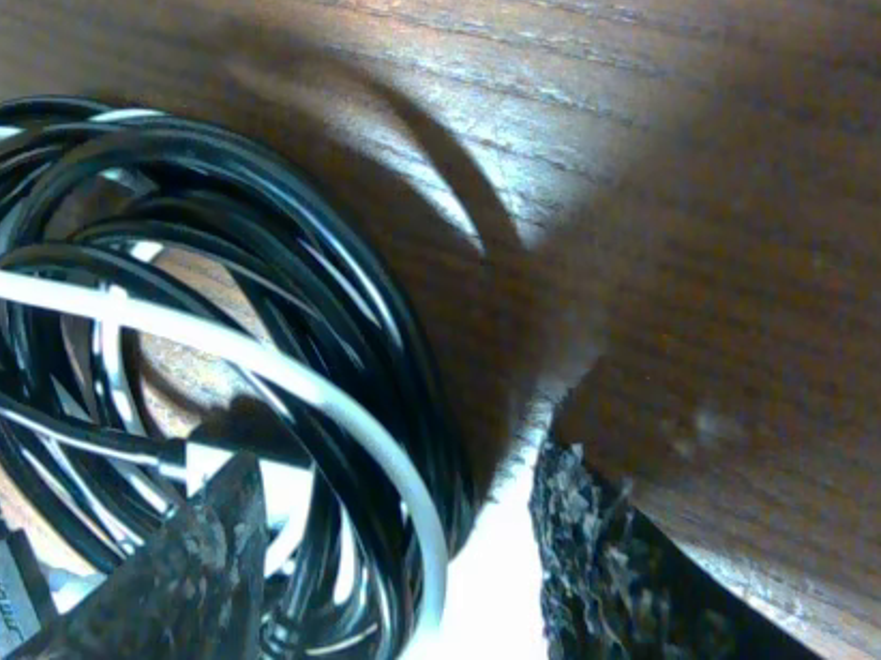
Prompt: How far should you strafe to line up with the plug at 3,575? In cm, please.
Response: 7.5 cm left.

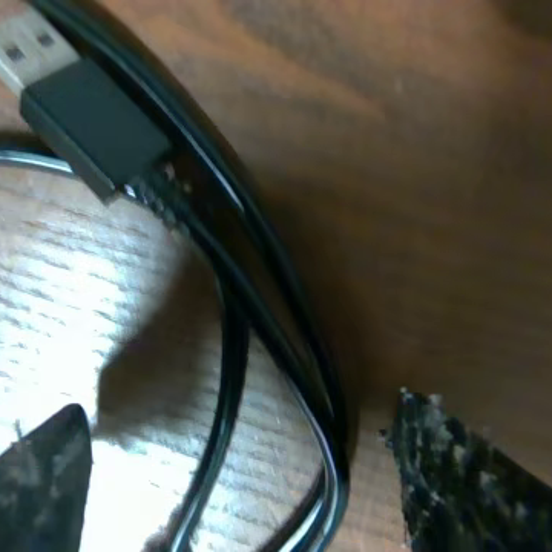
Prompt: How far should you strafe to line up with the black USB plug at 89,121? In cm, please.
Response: 2.4 cm left.

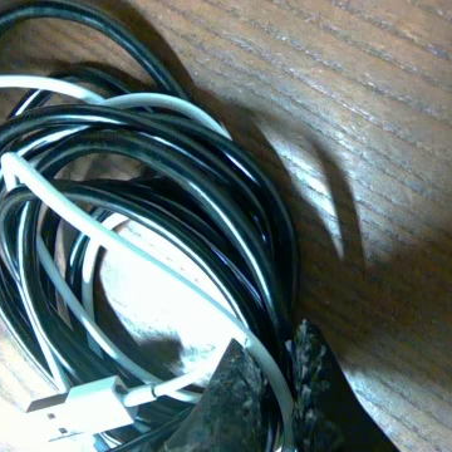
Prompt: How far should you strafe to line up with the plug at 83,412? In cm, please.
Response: 4.9 cm left.

